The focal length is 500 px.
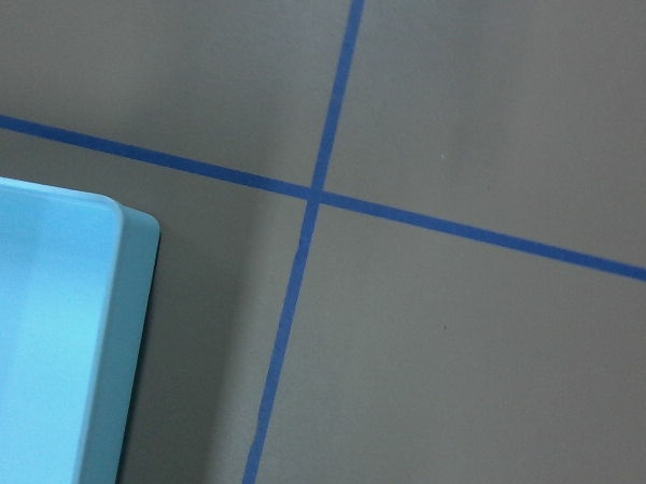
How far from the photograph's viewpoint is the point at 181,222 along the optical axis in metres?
0.402

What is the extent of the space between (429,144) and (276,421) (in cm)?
25.8

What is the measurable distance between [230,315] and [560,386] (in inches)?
10.98

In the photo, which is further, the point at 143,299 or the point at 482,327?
the point at 482,327

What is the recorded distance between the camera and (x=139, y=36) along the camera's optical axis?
0.397 metres

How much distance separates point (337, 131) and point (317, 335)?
0.166m

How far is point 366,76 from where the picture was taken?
402mm

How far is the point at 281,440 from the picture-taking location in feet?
1.335

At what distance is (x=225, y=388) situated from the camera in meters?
0.405

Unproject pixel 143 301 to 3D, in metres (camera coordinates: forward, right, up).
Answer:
(0.384, -0.138, -0.046)

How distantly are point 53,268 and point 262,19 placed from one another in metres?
0.259

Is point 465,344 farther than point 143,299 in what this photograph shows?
Yes

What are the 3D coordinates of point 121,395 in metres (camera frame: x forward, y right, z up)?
(0.365, -0.148, -0.113)

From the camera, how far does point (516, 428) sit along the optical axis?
1.348ft

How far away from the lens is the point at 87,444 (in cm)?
31.7

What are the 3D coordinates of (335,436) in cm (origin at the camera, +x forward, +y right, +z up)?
(40.8, 1.0, -16.0)

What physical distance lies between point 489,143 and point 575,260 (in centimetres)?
12.1

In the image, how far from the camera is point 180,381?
15.91 inches

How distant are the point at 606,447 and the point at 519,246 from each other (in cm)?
18.6

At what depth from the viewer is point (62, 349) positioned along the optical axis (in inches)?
15.58
